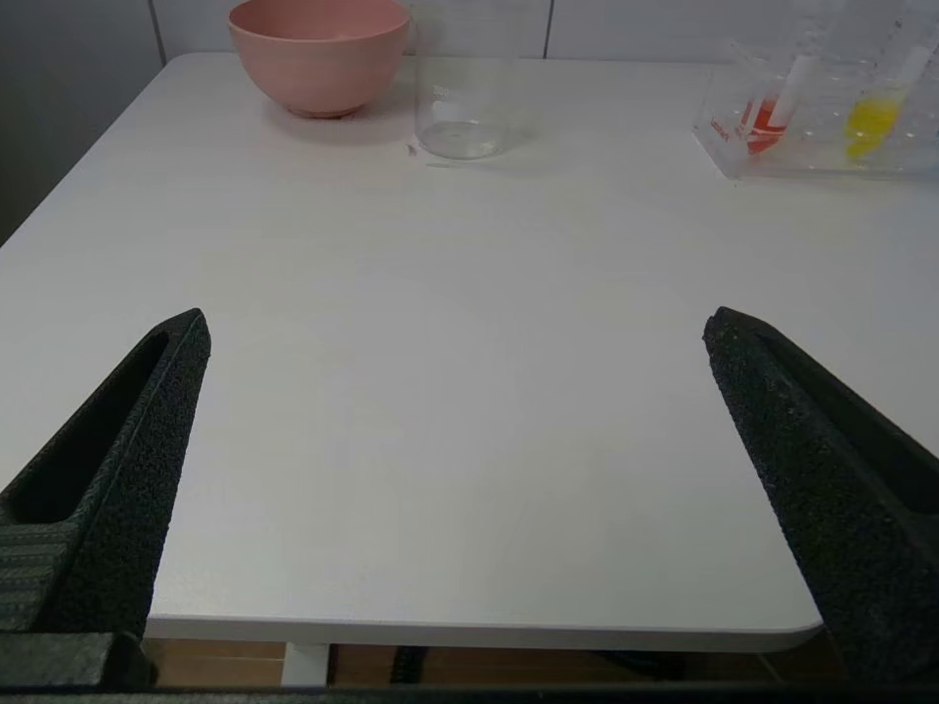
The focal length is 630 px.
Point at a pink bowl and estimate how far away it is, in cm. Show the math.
Position in the image: (320, 47)
Endpoints: (241, 59), (401, 59)
Size in the image = 401 − 241 = 160 px
True size ≈ 12.6 cm
Distance from the camera = focal length × true size / size in the image = 630 × 12.6 / 160 = 49.6 cm
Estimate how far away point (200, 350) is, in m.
0.115
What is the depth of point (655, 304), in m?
0.356
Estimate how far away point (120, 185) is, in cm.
45.0
